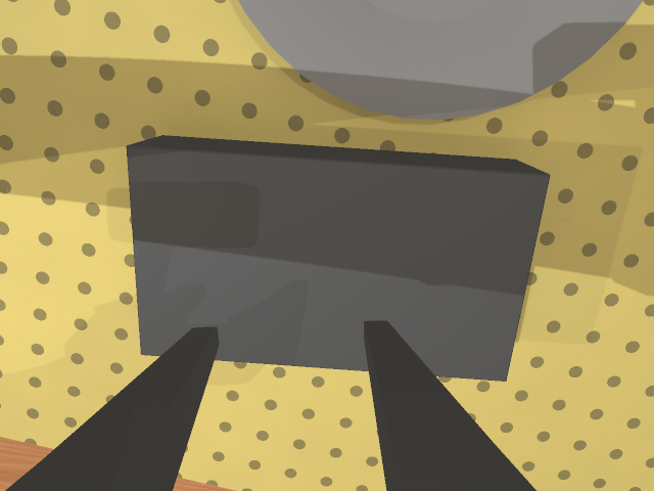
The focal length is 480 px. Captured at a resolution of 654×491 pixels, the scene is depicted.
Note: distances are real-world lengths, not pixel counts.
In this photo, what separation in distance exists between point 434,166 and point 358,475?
0.241 metres

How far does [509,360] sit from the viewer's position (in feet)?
0.858

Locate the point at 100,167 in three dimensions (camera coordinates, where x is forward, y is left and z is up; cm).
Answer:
(28.6, 13.5, 4.6)

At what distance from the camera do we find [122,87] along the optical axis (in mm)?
271

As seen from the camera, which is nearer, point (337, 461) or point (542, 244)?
point (542, 244)

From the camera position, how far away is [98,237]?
0.301 meters

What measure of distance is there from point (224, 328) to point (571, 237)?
0.211 meters

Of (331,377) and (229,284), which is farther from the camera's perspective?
(331,377)

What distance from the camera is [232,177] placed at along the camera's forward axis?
0.234m

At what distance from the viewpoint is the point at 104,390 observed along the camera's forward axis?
337 millimetres

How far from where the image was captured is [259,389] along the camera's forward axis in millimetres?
332

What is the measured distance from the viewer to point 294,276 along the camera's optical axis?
0.250 m

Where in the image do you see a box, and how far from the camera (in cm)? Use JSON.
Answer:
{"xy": [332, 251], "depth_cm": 24.5}

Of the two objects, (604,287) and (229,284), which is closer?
(229,284)

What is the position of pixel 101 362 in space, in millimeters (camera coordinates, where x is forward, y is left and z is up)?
(330, 154, -80)

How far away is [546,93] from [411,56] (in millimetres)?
79

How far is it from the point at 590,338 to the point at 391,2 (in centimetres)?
23.9

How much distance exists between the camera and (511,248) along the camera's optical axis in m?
0.241
